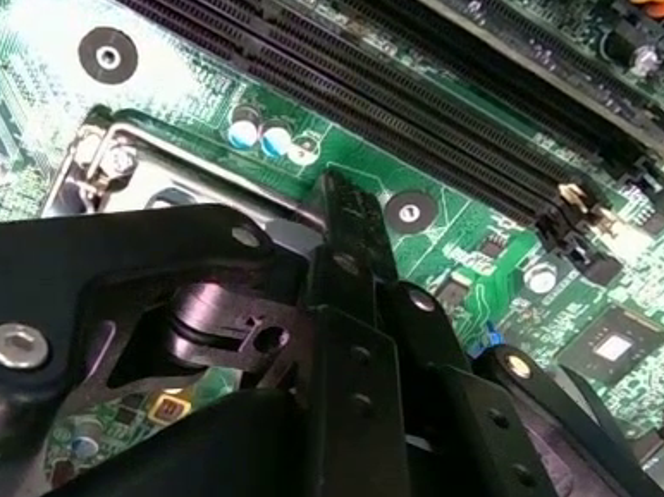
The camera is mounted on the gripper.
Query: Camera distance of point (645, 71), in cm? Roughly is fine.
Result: 13 cm
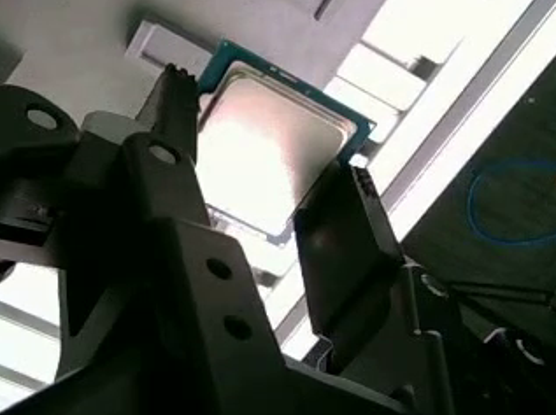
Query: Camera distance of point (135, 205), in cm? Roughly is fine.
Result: 10 cm
